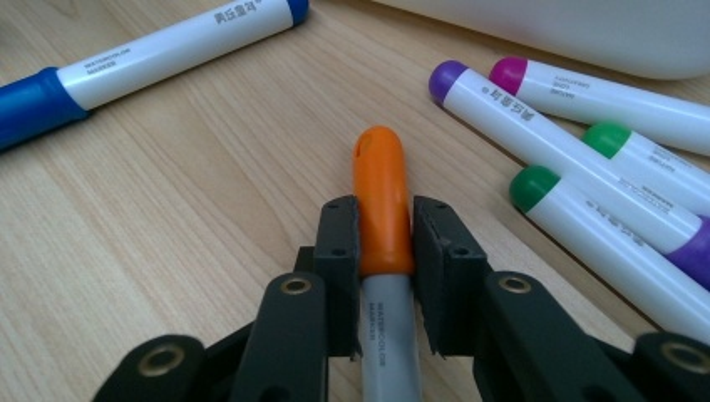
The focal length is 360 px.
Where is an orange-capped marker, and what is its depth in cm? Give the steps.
Pixel: (377, 154)
Opposite edges: (358, 203), (408, 199)
Apparent size = √((408 - 358)² + (203 - 199)²) = 50 px
Actual size ≈ 1.3 cm
Depth = focal length × actual size / apparent size = 360 × 1.3 / 50 = 9.4 cm
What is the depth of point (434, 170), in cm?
12.3
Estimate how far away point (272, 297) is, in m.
0.07
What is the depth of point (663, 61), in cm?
11.7
